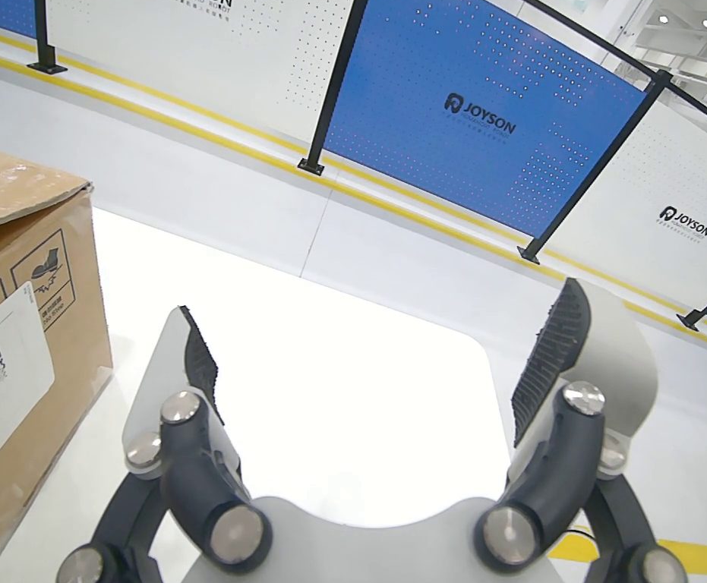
**Question:** What's the distance from my viewpoint to the spot at x=151, y=470?
**Answer:** Roughly 0.08 m.

**Question:** I want the depth gap: how far behind the spot at x=494, y=546 is the spot at x=413, y=224?
**Answer:** Roughly 1.95 m.

**Question:** Camera distance of the spot at x=389, y=126?
**Answer:** Roughly 1.91 m.

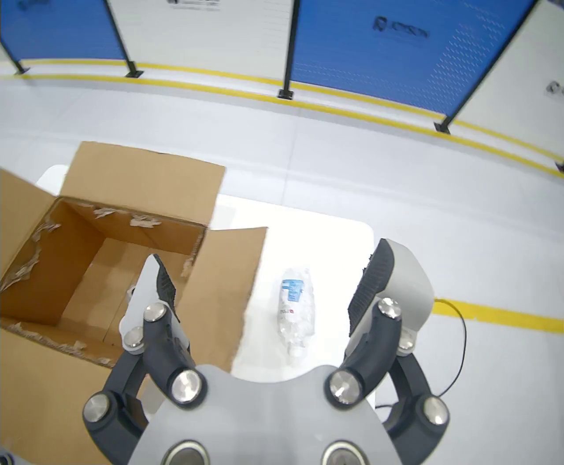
**Question:** What's the distance from my viewpoint to the open box at x=131, y=185?
**Answer:** Roughly 0.38 m.

**Question:** I want the depth gap: how far behind the table at x=335, y=238 is the spot at x=497, y=274?
**Answer:** Roughly 0.65 m.

**Question:** Camera distance of the spot at x=302, y=161?
**Answer:** Roughly 1.56 m.

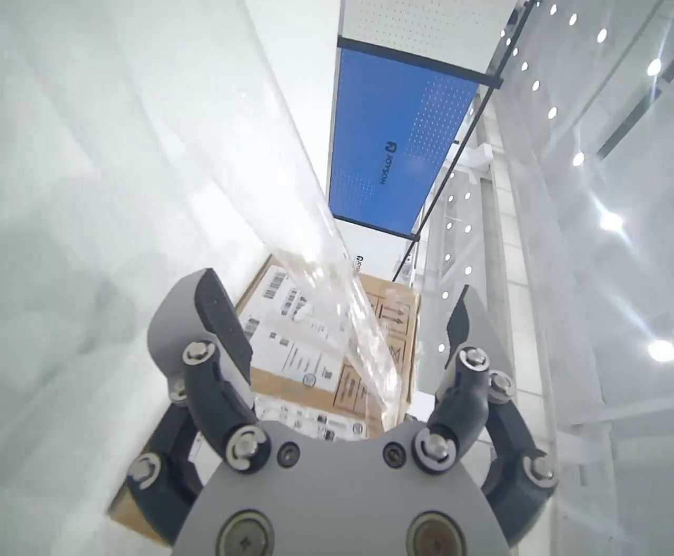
**Question:** What's the distance from my viewpoint to the blue perforated panel at x=396, y=158?
**Answer:** Roughly 2.05 m.

**Question:** Camera distance of the spot at x=587, y=352?
**Answer:** Roughly 4.04 m.

